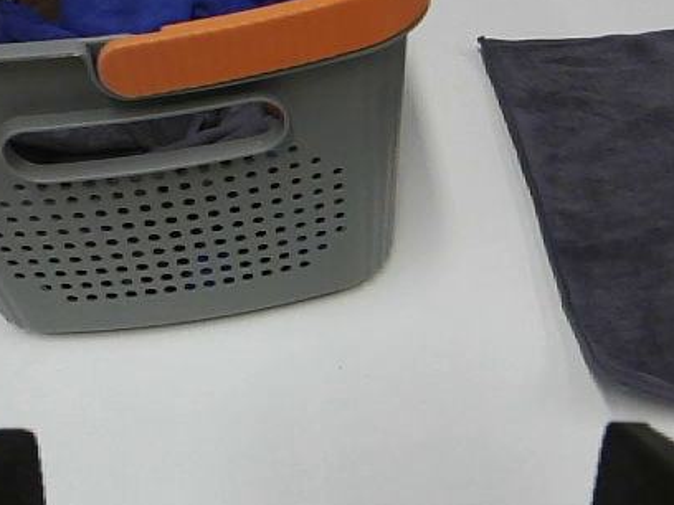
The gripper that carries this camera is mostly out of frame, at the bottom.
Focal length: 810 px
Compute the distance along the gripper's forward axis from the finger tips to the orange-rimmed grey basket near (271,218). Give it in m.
0.281 m
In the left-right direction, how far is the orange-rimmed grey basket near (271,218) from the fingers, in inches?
left: 0.7 in
